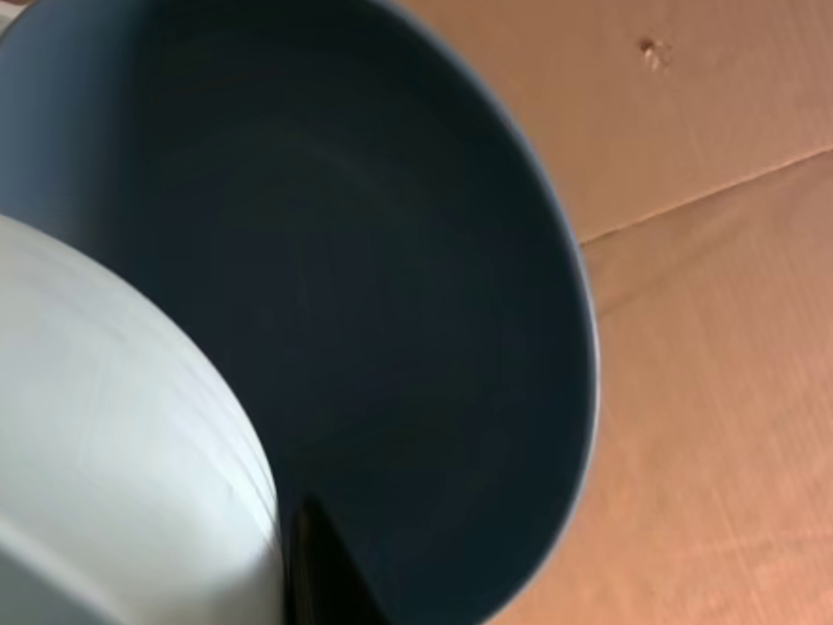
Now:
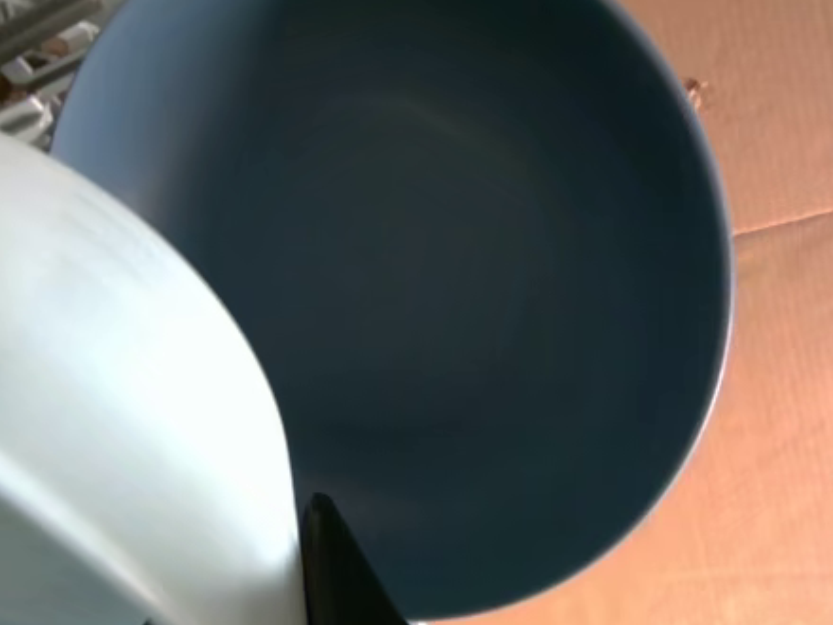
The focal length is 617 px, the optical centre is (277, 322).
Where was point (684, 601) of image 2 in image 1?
[715, 574]
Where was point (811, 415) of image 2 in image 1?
[820, 370]
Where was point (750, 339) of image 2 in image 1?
[745, 299]
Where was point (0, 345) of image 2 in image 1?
moved
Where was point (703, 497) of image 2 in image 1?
[719, 465]
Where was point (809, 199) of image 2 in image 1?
[786, 147]
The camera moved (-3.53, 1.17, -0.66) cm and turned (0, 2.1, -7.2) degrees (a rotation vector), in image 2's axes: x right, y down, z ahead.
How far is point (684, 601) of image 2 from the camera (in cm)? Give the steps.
Match in image 1: (715, 574)
Lens distortion: small
Without the rotation = (715, 574) rotated by (0, -2.1, 7.2) degrees = (648, 618)
Disparity in x = 648 - 684 = -36 px
Pixels from centre = 648 - 277 = 371 px
Depth = (focal length × move right - pixels from centre × move ahead) / disparity = (617 × (-3.53) - 371 × (-0.66)) / (-36) = (-2178.01 - (-244.86)) / (-36) = -1933.15 / (-36) = 53.7 cm
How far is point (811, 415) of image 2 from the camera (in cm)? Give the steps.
Match in image 1: (820, 370)
Lens distortion: small
Without the rotation = (820, 370) rotated by (0, -2.1, 7.2) degrees = (771, 433)
Disparity in x = 771 - 811 = -40 px
Pixels from centre = 771 - 277 = 494 px
Depth = (focal length × move right - pixels from centre × move ahead) / disparity = (617 × (-3.53) - 494 × (-0.66)) / (-40) = (-2178.01 - (-326.04)) / (-40) = -1851.97 / (-40) = 46.3 cm
